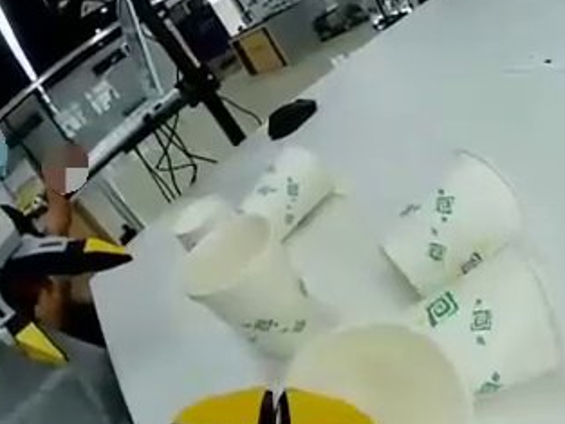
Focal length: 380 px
depth at the spot at (148,266)	52 cm.
the spot at (544,15) distance from viewpoint	50 cm.
far object the spot at (125,394) vs the spot at (188,421)	The spot at (125,394).
real distance the spot at (316,192) to the spot at (148,266)	28 cm.
straight-line distance the spot at (125,394) to the spot at (544,15)	84 cm.
more distant: the spot at (316,192) or the spot at (466,350)	The spot at (316,192).
